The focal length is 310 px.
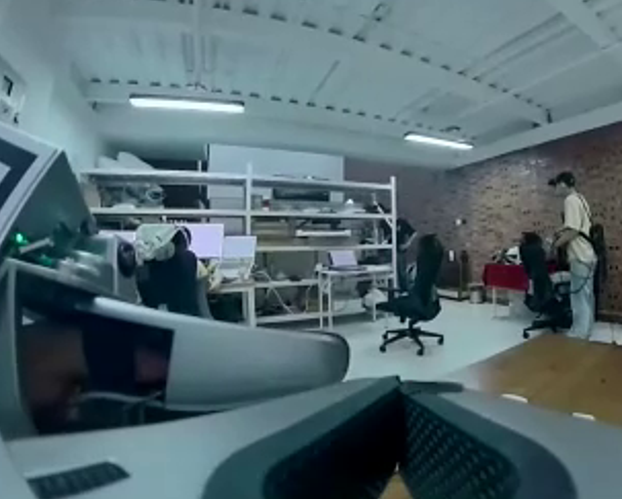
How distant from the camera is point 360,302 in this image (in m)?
3.857

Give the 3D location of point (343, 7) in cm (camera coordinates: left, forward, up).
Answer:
(-14.6, 190.5, 176.3)

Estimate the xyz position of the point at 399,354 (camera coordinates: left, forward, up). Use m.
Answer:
(-0.734, 2.561, -0.926)

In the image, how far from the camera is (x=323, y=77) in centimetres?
300.0

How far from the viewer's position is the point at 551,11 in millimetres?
1432

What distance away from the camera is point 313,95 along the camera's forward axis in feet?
11.308

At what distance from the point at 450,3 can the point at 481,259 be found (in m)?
3.720

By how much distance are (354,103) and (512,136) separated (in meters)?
2.318

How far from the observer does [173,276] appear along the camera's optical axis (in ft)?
6.403

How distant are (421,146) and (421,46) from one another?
7.468ft

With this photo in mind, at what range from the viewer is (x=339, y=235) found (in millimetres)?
3663

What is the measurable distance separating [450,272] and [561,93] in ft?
10.836

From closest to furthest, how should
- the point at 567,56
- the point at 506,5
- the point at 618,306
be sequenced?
1. the point at 506,5
2. the point at 567,56
3. the point at 618,306

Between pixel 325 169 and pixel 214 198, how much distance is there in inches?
74.65

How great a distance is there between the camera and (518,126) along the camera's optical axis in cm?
354.2

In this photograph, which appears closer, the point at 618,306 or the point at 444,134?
the point at 618,306

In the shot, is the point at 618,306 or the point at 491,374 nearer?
the point at 491,374

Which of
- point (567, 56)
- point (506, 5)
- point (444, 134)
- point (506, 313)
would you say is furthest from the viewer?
point (444, 134)

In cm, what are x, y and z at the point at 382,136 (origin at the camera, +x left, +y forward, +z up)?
(-99.7, 424.9, 165.3)

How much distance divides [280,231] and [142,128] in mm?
2163

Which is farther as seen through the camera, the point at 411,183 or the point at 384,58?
the point at 411,183

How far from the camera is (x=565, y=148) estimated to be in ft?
9.193

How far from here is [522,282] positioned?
2.837m
